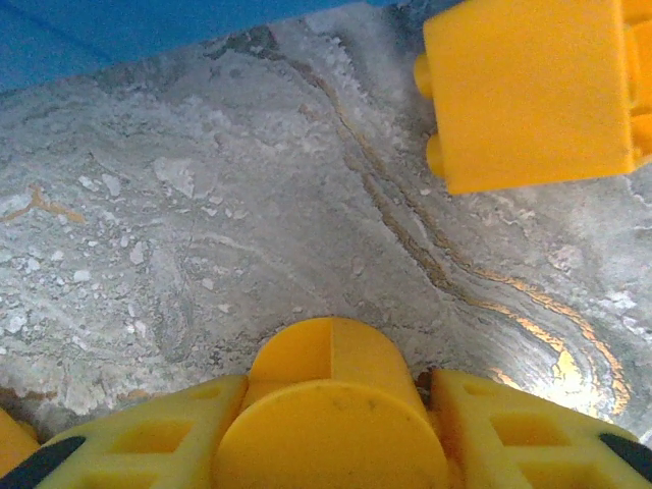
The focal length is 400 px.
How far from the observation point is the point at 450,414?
0.254 feet

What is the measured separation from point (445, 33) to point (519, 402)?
0.067 m

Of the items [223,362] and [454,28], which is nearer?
[454,28]

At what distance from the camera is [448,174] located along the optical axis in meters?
0.074

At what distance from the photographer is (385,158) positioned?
0.087 m

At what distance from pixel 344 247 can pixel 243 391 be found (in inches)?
1.51

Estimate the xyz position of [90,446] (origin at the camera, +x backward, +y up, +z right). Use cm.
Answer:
(-6.2, -3.1, -3.8)

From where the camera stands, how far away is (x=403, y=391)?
0.220 ft

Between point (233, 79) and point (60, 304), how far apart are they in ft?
0.227

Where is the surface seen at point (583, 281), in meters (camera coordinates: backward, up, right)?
(-0.087, -0.008, 0.056)

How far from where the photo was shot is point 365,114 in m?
0.085

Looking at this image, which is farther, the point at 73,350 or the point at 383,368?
the point at 73,350

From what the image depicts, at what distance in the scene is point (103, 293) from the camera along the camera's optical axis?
0.318 ft

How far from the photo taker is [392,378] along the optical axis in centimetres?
7.0

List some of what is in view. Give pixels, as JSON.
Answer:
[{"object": "orange-yellow lego", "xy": [326, 372]}]

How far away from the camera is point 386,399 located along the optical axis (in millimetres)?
62

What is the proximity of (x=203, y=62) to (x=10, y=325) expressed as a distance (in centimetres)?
8.2
